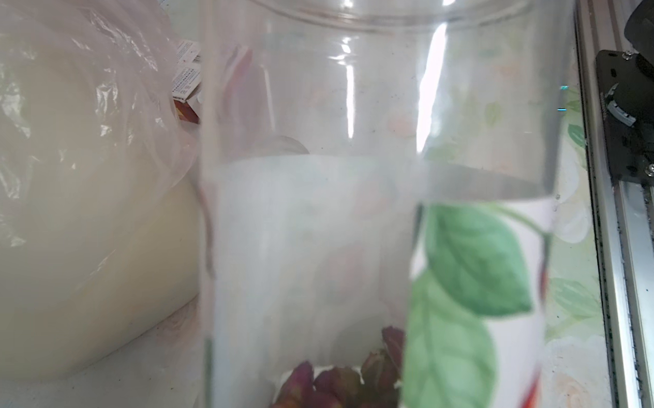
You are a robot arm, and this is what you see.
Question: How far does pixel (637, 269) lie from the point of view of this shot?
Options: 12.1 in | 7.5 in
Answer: 12.1 in

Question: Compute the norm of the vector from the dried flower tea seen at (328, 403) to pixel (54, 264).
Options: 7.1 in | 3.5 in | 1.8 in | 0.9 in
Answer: 7.1 in

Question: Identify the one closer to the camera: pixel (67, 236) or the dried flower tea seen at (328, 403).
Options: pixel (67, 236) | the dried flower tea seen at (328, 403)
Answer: the dried flower tea seen at (328, 403)

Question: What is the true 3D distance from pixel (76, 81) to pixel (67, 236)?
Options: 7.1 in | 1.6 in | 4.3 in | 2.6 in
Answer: 2.6 in

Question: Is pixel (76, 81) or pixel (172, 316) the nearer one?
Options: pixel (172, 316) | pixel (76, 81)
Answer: pixel (76, 81)

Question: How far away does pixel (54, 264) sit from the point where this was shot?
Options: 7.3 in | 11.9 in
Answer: 7.3 in

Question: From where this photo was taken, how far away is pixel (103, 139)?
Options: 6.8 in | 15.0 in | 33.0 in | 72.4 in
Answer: 6.8 in

